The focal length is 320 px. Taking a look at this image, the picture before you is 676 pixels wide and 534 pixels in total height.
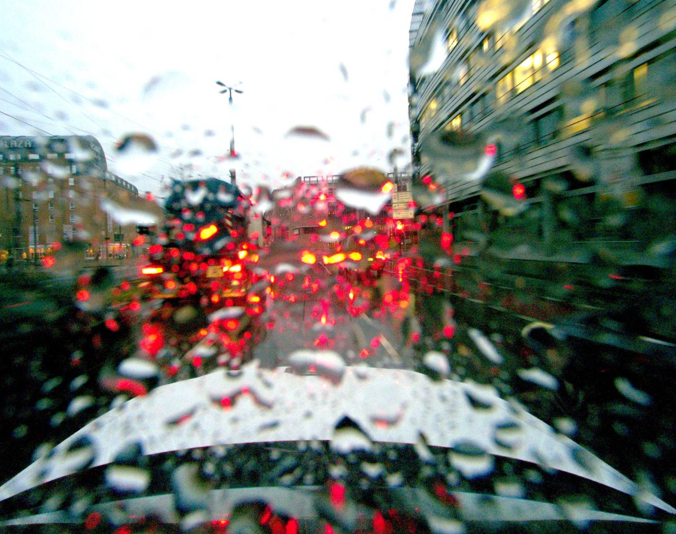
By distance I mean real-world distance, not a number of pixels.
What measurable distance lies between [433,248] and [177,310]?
3108 cm

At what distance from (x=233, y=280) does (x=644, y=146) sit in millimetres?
13096

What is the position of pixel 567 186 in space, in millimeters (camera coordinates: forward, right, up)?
(11901, 7867, 2802)

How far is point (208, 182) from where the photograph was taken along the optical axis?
8562 millimetres

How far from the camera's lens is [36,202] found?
2581 inches

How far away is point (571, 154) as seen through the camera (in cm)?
1164

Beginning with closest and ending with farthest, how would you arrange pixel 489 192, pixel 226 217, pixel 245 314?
pixel 245 314
pixel 226 217
pixel 489 192

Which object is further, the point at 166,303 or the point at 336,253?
the point at 336,253

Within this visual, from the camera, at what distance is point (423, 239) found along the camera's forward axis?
117 ft

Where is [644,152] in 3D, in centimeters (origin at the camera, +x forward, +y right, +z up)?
(1091, 949, 355)

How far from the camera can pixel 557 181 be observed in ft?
39.7

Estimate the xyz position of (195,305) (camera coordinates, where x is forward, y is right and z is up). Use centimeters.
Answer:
(840, -381, -100)

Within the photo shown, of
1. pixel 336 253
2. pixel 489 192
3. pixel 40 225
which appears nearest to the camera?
pixel 336 253

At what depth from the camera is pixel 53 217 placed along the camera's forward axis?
66.1 meters

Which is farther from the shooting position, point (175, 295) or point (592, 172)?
point (592, 172)

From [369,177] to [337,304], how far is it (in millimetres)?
23980

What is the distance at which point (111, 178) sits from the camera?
1498 centimetres

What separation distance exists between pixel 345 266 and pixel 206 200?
804cm

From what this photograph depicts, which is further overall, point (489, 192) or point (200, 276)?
point (489, 192)

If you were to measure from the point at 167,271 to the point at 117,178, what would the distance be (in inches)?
422

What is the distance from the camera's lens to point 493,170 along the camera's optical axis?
20.4 meters

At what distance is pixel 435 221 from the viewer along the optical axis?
35.4 meters

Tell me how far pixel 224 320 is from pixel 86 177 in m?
82.8
